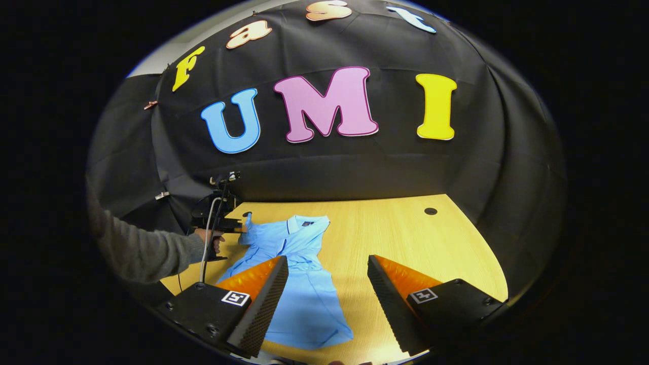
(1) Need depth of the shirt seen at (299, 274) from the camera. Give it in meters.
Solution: about 0.360 m
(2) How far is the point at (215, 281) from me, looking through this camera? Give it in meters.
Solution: about 0.335 m
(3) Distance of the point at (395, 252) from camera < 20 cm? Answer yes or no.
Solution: no
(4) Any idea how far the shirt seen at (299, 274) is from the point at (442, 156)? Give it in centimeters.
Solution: about 70.3 cm
